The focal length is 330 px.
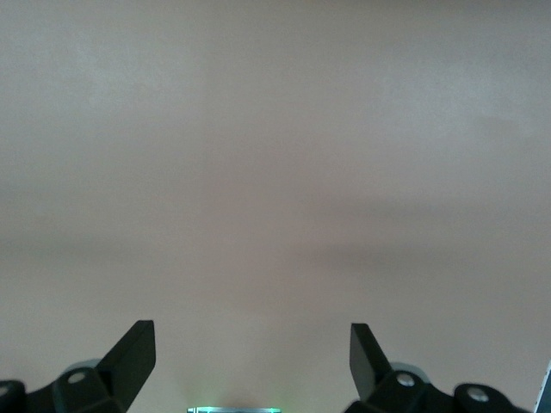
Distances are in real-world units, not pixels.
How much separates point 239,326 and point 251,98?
1.393ft

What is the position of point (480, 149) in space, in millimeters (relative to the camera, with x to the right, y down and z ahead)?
(364, -105, 592)

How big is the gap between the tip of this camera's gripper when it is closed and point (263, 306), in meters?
0.49

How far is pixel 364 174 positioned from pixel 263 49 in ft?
0.88

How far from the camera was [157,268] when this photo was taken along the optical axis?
2.001ft

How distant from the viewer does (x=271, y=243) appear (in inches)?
24.03

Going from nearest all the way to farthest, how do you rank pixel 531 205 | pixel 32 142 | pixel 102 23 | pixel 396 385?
pixel 396 385
pixel 102 23
pixel 32 142
pixel 531 205

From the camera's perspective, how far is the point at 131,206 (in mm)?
581

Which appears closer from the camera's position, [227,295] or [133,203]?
[133,203]

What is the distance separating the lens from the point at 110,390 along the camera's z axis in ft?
0.38

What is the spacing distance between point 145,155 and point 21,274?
0.32m

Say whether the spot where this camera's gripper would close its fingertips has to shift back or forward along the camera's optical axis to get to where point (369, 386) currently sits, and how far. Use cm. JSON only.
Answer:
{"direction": "back", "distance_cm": 4.5}

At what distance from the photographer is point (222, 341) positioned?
65.3cm

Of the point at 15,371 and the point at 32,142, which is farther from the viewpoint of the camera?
the point at 15,371

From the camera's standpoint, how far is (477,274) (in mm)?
649

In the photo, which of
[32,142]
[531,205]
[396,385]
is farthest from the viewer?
[531,205]

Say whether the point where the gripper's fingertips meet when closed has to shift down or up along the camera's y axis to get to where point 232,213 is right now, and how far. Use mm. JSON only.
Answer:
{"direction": "up", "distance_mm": 49}

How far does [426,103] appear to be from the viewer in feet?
1.86

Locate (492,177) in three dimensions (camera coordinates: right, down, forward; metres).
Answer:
(0.394, -0.055, 0.605)

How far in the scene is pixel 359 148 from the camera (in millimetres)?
579

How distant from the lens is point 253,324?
0.65 meters

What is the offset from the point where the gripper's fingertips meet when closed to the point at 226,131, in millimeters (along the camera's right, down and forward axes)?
(-75, -189, 396)

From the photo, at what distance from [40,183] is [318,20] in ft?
1.76

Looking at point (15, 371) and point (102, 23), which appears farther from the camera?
point (15, 371)

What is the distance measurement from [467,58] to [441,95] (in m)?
0.07

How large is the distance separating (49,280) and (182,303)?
24.2cm

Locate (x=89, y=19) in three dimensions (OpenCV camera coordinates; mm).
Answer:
(-290, -291, 508)
